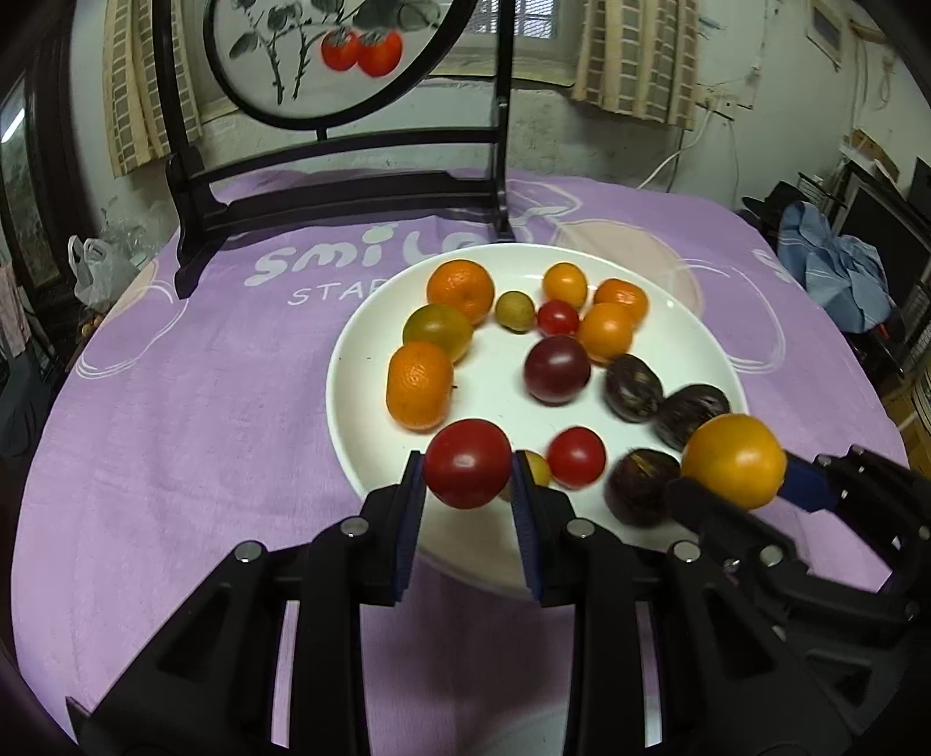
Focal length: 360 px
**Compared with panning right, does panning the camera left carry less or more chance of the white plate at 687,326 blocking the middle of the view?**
Less.

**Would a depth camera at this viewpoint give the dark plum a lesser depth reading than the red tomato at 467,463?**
No.

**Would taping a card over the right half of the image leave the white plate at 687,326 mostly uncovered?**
No.

